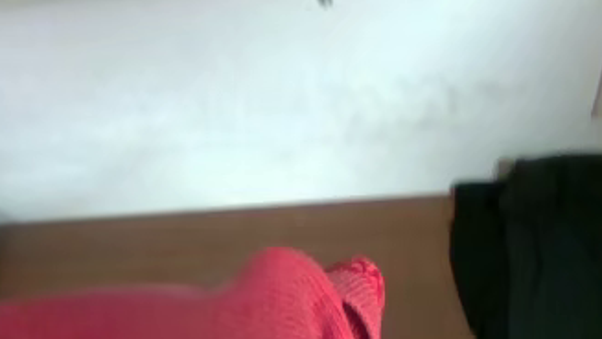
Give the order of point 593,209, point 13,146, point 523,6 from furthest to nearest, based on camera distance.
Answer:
point 13,146
point 593,209
point 523,6

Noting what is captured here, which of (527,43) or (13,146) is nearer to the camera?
(527,43)

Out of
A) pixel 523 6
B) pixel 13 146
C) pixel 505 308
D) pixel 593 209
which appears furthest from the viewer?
pixel 13 146

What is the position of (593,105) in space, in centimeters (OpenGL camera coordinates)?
(38.2, 8.3, -76.6)

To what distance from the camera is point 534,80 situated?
74.0 centimetres

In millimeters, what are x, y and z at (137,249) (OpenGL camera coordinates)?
(-237, -116, -874)

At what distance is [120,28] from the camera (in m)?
0.704

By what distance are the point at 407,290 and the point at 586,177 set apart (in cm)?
28.9

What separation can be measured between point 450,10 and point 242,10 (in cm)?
23.8

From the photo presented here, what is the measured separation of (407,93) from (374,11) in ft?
0.408

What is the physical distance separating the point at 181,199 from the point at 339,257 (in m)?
0.257

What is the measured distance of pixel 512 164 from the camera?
841 mm

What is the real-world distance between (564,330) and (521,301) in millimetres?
57

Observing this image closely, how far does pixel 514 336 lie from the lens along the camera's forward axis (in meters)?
0.681

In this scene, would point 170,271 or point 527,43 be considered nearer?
point 527,43

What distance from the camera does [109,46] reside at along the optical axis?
2.368 ft

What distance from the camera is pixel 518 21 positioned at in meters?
0.684

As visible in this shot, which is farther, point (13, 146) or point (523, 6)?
point (13, 146)

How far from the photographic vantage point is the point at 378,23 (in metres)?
0.690

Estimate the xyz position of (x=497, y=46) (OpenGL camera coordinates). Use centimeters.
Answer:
(23.7, 14.7, -71.0)

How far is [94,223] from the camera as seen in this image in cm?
92.3

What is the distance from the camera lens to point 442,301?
748 millimetres

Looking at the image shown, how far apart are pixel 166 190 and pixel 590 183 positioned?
0.596 meters
